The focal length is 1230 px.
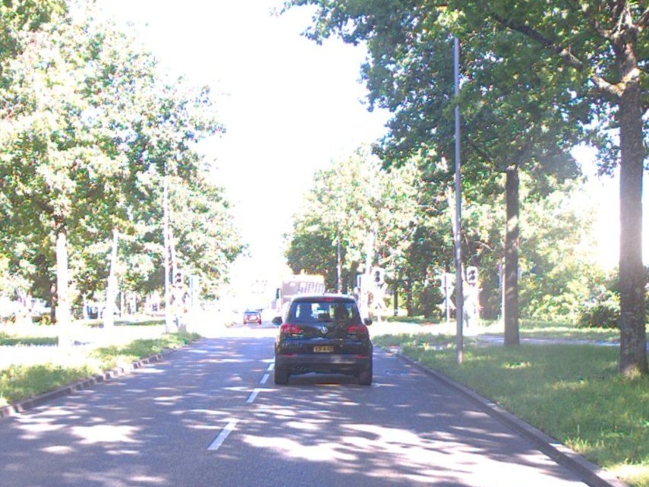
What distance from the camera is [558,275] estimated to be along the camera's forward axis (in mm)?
75109

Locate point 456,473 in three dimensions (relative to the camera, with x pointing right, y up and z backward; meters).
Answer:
(1.19, -1.98, -10.96)

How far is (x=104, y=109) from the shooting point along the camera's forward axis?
35.7 metres

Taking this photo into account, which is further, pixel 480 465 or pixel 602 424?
pixel 602 424

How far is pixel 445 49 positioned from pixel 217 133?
10815 millimetres

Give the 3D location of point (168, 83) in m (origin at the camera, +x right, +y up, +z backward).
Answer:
(-4.37, 4.25, -34.82)

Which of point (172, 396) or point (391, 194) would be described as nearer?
point (172, 396)

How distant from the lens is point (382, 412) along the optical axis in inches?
667

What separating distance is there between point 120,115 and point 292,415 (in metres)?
20.5

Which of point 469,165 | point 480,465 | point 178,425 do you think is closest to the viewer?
point 480,465

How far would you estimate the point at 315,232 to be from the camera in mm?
75085

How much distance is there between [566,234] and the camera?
230 feet

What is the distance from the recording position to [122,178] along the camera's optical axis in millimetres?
38256

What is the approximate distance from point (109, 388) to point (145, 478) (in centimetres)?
1293

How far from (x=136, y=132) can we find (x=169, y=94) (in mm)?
1775

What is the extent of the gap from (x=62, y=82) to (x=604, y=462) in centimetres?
2504

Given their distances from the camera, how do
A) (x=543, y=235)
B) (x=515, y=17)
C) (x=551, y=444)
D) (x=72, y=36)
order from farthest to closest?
1. (x=543, y=235)
2. (x=72, y=36)
3. (x=515, y=17)
4. (x=551, y=444)

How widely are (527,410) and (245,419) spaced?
144 inches

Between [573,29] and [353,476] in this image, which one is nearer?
[353,476]

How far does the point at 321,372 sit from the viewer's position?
2224 centimetres

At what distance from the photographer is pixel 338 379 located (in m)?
24.2

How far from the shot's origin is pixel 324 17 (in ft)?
58.2

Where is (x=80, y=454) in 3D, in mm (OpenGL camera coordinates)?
(-2542, -2102, -12811)
